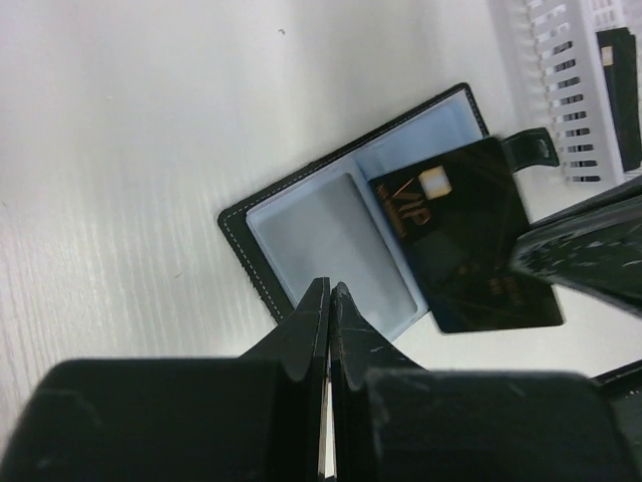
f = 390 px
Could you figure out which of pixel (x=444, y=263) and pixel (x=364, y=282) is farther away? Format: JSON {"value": "pixel (x=364, y=282)"}
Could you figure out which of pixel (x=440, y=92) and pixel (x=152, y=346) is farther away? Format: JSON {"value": "pixel (x=440, y=92)"}
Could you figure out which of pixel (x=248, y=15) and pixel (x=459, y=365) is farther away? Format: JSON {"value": "pixel (x=459, y=365)"}
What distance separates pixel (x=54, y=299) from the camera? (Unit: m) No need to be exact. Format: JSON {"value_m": 0.16}
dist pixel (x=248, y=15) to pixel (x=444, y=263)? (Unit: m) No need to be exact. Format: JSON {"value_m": 0.14}
